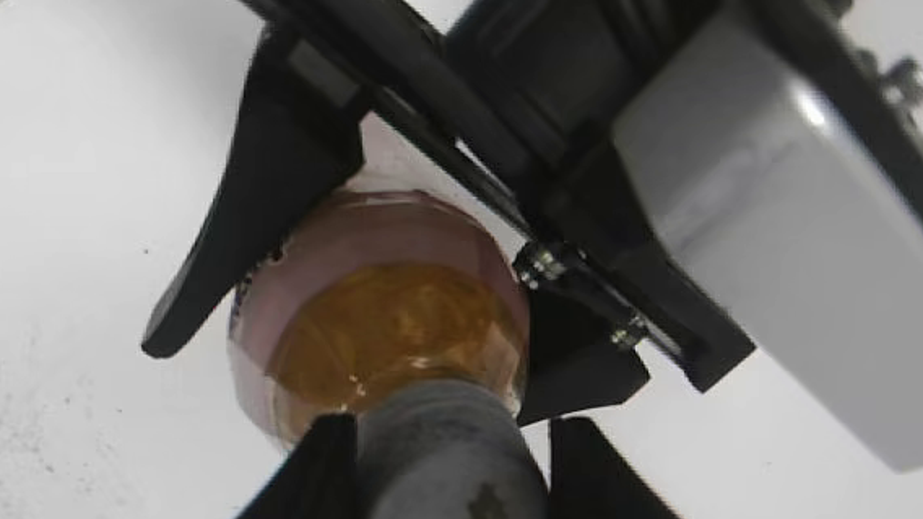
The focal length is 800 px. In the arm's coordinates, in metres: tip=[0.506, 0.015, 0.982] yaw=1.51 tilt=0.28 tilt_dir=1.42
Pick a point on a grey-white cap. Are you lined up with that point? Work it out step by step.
Grey-white cap: pixel (449, 516)
Spot straight below the gripper: (456, 482)
Offset right in the picture: about -0.005 m
Offset up in the picture: about 0.005 m (as if seen from straight overhead; perspective puts the point's pixel below the landing spot)
Picture right, in the arm's axes = (cos(yaw), sin(yaw)) = (cos(1.51), sin(1.51)) = (0.061, 0.998)
Picture up, in the arm's axes = (-sin(yaw), cos(yaw)) = (-0.998, 0.061)
Move = offset right * picture right + offset up * picture up = -0.005 * (0.061, 0.998) + 0.005 * (-0.998, 0.061) = (-0.005, -0.005) m
Target = tip + move = (0.506, 0.015) + (-0.005, -0.005) = (0.501, 0.010) m
Distance to move = sqrt((-0.005)^2 + (-0.005)^2) = 0.007 m
Lined up (within 0.02 m)? 0.007 < 0.02, so yes
